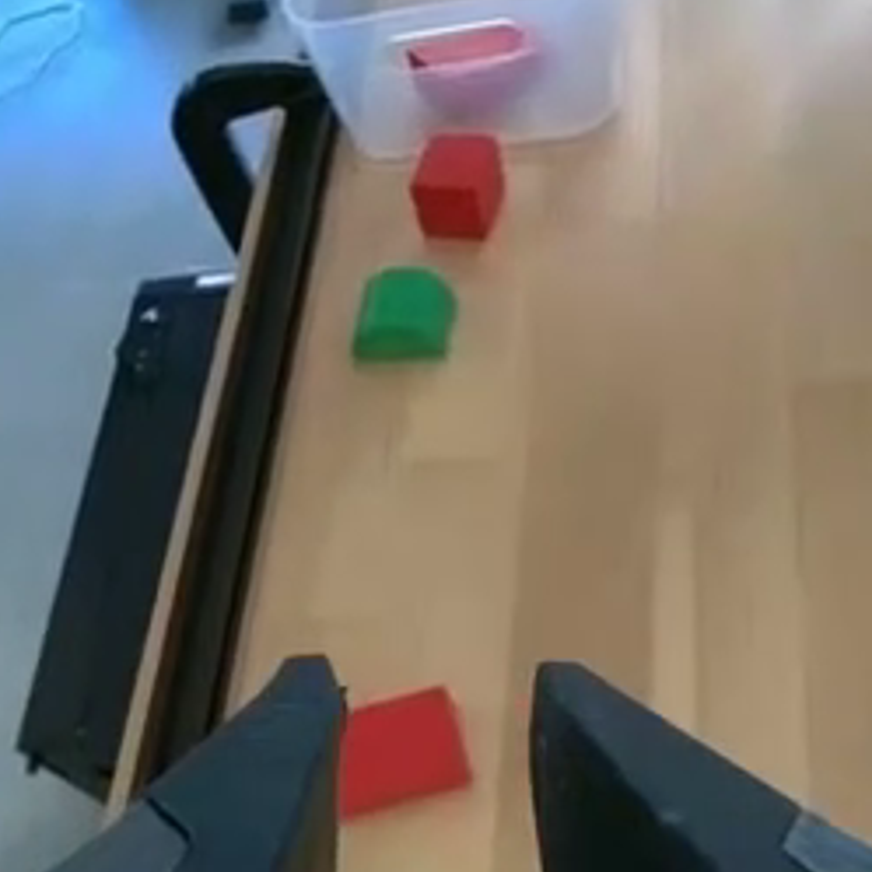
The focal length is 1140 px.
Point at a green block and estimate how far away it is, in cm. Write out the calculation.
Position in the image: (407, 313)
Endpoints: (362, 313), (453, 313)
Apparent size = 453 - 362 = 91 px
Actual size ≈ 3.6 cm
Depth = focal length · actual size / apparent size = 1140 · 3.6 / 91 = 45.1 cm
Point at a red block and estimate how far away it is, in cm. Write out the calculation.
Position in the image: (400, 737)
Endpoints: (381, 701), (408, 799)
Apparent size = √((408 - 381)² + (799 - 701)²) = 102 px
Actual size ≈ 3.3 cm
Depth = focal length · actual size / apparent size = 1140 · 3.3 / 102 = 36.9 cm
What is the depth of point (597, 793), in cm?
8.4
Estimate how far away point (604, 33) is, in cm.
45.7
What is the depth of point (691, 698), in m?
0.361
